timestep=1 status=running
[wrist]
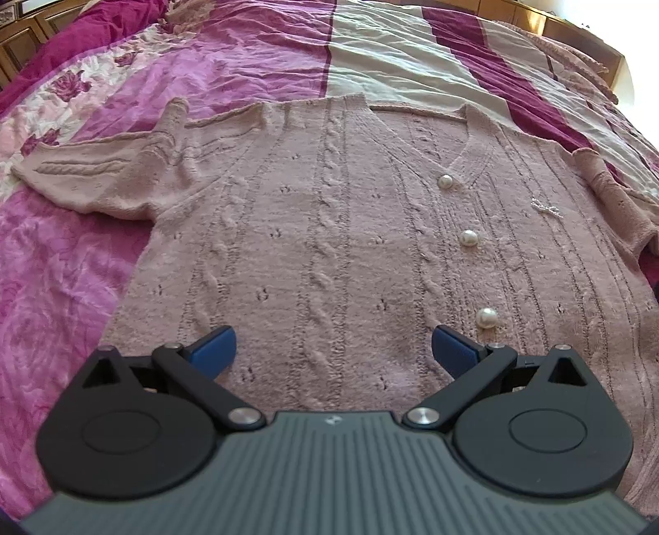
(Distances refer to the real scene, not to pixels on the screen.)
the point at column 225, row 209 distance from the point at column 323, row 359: 5.3 inches
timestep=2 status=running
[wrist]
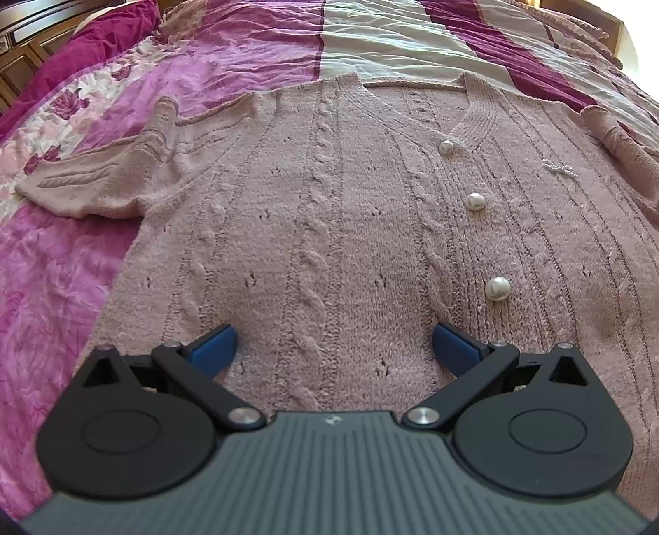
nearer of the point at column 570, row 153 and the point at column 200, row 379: the point at column 200, row 379
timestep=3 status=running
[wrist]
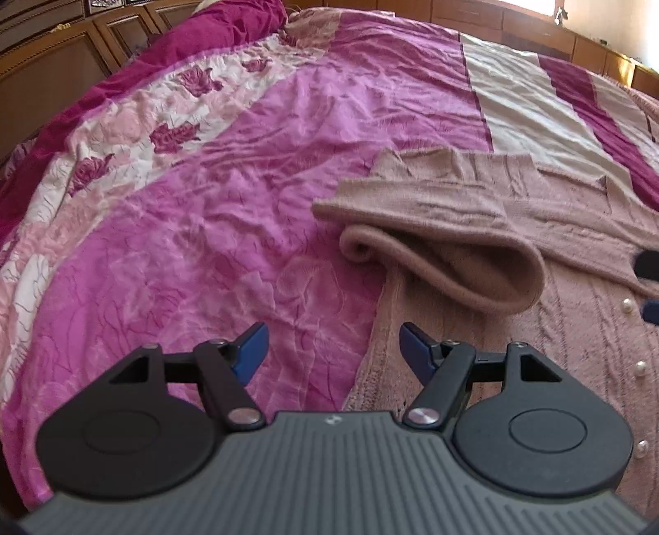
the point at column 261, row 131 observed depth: 16.3 inches
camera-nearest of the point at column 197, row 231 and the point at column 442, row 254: the point at column 442, row 254
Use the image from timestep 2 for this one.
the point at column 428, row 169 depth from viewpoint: 8.4 inches
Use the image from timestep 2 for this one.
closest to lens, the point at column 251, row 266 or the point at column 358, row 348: the point at column 358, row 348
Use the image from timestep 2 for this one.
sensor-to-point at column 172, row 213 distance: 7.9 inches
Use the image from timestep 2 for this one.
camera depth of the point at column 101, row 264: 6.8 inches
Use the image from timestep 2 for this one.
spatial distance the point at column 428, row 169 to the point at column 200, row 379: 7.9 inches
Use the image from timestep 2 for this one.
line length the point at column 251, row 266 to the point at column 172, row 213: 3.4 inches
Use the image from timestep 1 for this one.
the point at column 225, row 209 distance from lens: 8.6 inches
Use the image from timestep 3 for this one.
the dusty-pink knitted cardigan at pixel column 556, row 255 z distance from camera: 8.5 inches
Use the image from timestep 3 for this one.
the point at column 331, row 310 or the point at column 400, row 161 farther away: the point at column 400, row 161
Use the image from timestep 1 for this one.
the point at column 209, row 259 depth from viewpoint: 7.4 inches
